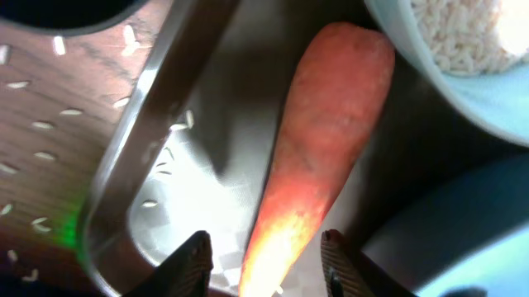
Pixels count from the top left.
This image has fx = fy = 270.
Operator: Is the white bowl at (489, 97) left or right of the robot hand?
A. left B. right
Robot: B
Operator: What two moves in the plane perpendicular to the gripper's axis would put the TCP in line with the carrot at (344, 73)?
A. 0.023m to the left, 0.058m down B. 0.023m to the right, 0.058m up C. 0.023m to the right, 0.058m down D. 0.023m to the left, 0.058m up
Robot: B
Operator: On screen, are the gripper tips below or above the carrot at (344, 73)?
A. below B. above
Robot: A
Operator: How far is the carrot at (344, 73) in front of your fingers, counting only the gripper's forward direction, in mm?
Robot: 6mm.
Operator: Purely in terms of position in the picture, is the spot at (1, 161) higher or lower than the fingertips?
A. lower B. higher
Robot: B
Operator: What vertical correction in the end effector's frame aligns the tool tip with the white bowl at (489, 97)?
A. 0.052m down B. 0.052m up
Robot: B
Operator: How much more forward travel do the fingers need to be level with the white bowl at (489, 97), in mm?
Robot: 5mm.
